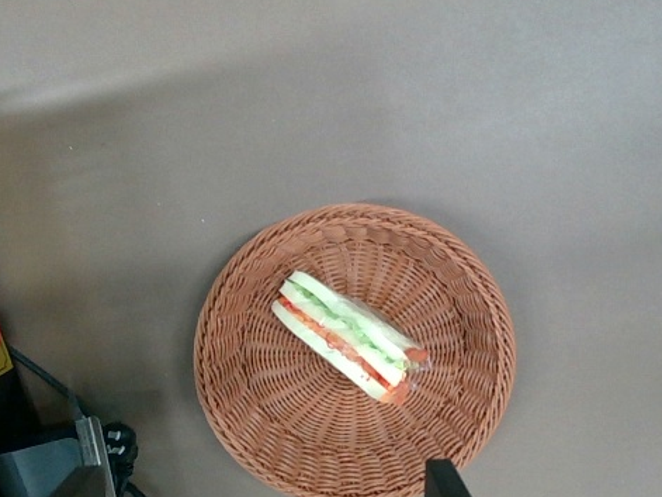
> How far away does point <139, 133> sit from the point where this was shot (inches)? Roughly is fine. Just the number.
20
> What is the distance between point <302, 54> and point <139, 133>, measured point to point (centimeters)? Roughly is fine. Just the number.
17
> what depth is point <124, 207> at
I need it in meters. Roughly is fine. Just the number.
0.53
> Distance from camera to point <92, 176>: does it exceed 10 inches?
Yes.
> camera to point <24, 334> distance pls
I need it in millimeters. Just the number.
545
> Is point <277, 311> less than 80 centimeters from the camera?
Yes.
